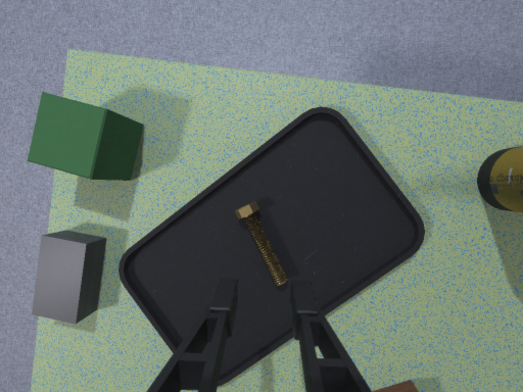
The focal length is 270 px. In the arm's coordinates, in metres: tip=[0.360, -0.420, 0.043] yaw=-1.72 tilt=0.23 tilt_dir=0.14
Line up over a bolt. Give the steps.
Bolt: at (263, 242)
Spot straight below the gripper: (274, 237)
Error right in the picture ~ -0.010 m
Error up in the picture ~ -0.001 m
Picture right, in the arm's axes = (cos(yaw), sin(yaw)) = (cos(-1.72), sin(-1.72)) = (-0.149, -0.989)
Picture up, in the arm's axes = (-sin(yaw), cos(yaw)) = (0.989, -0.149)
Move = error right * picture right + error up * picture up = -0.010 * (-0.149, -0.989) + (-0.001) * (0.989, -0.149) = (0.001, 0.010) m
Target = tip + move = (0.360, -0.420) + (0.001, 0.010) = (0.361, -0.410) m
Length of the move = sqrt(0.001**2 + 0.010**2) = 0.010 m
Lined up before the move (within 0.02 m)? 0.010 < 0.02, so yes
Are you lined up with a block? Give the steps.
Block: at (84, 139)
Spot straight below the gripper: (274, 237)
Error right in the picture ~ -0.148 m
Error up in the picture ~ 0.080 m
Picture right, in the arm's axes = (cos(yaw), sin(yaw)) = (cos(-1.72), sin(-1.72)) = (-0.149, -0.989)
Picture up, in the arm's axes = (-sin(yaw), cos(yaw)) = (0.989, -0.149)
Move = error right * picture right + error up * picture up = -0.148 * (-0.149, -0.989) + 0.080 * (0.989, -0.149) = (0.101, 0.134) m
Target = tip + move = (0.360, -0.420) + (0.101, 0.134) = (0.461, -0.286) m
Length of the move = sqrt(0.101**2 + 0.134**2) = 0.168 m
Lined up (within 0.02 m)? 0.168 >= 0.02, so no
